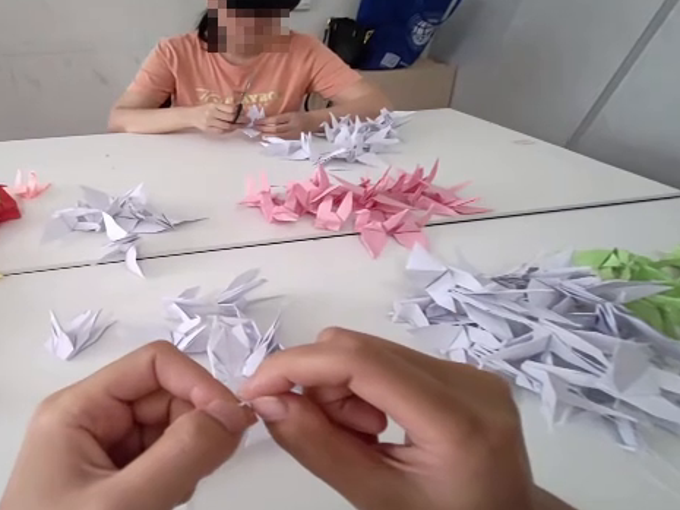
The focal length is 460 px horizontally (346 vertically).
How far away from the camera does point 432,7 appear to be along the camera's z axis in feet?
6.015

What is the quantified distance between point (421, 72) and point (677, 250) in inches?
68.20

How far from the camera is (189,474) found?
12.6cm

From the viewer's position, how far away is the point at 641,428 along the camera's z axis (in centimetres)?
45.2

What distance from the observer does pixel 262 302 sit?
1.672ft

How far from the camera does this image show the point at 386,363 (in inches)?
5.69

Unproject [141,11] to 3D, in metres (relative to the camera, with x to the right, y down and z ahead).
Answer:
(-0.749, -1.252, 1.647)

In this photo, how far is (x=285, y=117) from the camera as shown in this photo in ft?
3.262

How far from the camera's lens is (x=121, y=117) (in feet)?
3.298

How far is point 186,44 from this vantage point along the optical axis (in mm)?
1040

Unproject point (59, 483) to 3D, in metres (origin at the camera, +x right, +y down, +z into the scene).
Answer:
(-0.083, 0.092, 0.121)

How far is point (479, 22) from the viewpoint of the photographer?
2.029 m

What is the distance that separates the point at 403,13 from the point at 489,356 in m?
1.888

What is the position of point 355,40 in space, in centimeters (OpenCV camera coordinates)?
(4.4, -114.3, 196.2)

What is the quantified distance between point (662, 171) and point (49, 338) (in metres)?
1.877
